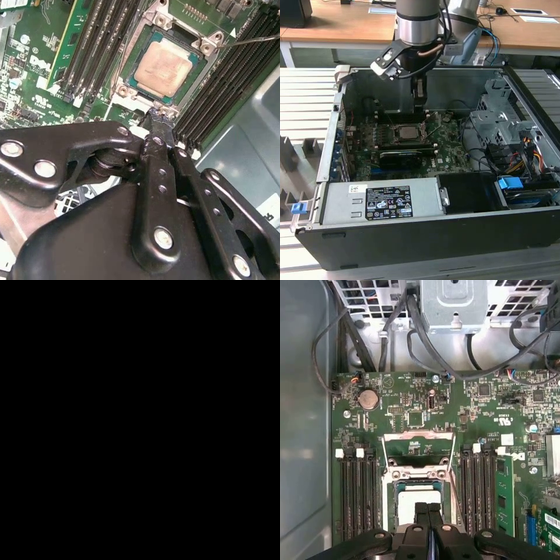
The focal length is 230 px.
please estimate depth for the cpu cover located at (417, 434)
Report lengths in inches. Just the number.
Answer: 9.5
please estimate depth for the surface at (442, 299)
Report lengths in inches. Just the number.
Answer: 6.6
please estimate depth for the surface at (317, 308)
Report lengths in inches. Just the number.
Answer: 8.5
please estimate depth for the surface at (499, 335)
Report lengths in inches. Just the number.
Answer: 10.5
